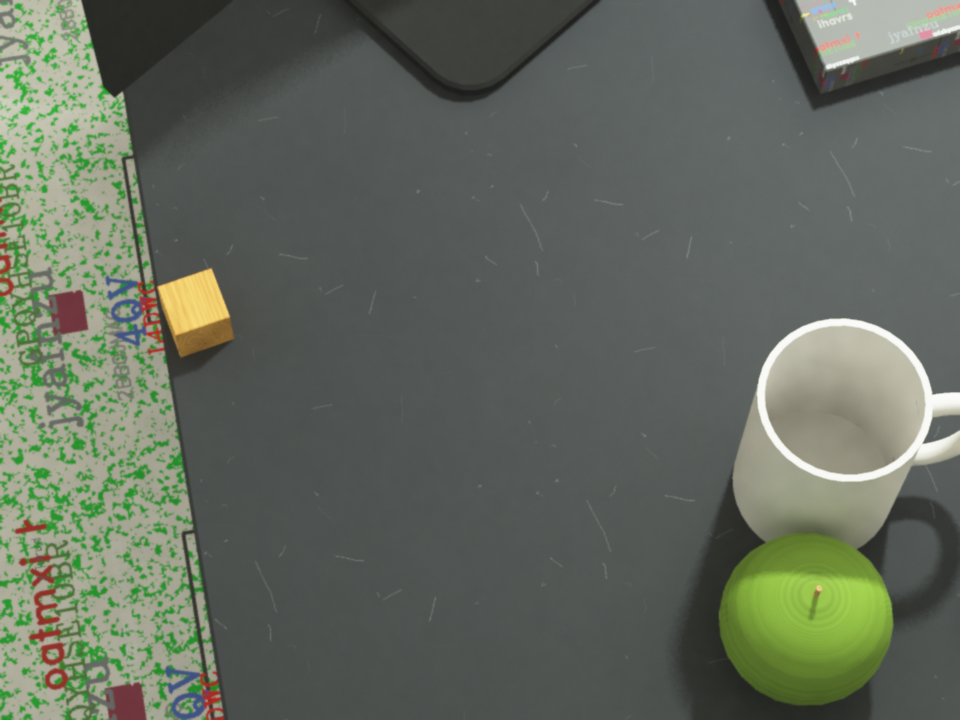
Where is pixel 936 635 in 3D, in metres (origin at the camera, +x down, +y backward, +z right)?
(0.132, -1.227, 0.218)

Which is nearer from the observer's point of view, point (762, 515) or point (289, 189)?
point (762, 515)

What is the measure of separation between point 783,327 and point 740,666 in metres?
0.195

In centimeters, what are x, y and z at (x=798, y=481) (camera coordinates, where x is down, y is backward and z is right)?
(5.5, -115.7, 14.4)

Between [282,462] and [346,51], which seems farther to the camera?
[346,51]

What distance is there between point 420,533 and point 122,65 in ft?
0.871

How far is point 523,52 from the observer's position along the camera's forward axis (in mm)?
1336

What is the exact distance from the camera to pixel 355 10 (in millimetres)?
1353

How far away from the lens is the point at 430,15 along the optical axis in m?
1.344

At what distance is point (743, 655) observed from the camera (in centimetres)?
117.1

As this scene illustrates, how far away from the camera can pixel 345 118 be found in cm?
133.1

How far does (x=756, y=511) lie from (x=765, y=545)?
40 mm

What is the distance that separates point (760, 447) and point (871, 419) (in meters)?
0.099

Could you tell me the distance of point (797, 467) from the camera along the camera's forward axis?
1.144 metres

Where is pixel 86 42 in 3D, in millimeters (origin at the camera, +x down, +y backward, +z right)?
(-268, -2160, -332)

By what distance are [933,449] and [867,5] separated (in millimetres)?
250

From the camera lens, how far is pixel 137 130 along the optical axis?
132.7 cm

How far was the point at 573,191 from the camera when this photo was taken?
1317mm

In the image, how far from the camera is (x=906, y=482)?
125.7cm

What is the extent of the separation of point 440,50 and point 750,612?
355 millimetres
